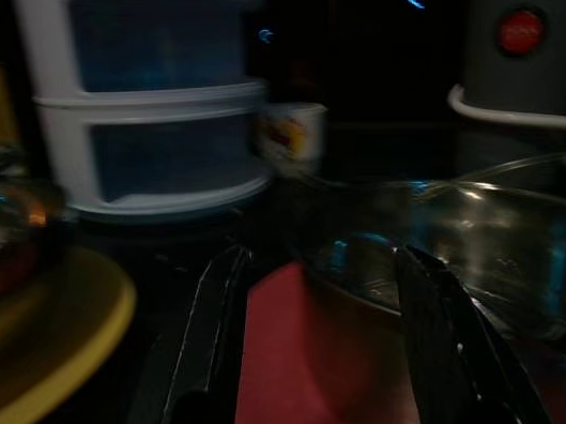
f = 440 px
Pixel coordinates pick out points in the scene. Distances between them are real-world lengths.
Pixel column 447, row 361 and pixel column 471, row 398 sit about 0.9 cm from each other.
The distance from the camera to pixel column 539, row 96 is 43.0 cm.
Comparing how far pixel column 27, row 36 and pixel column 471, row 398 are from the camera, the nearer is pixel column 471, row 398.
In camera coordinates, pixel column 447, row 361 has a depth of 7.4 cm.
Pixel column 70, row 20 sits 37.1 cm from the camera.
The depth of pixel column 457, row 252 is 22.4 cm.
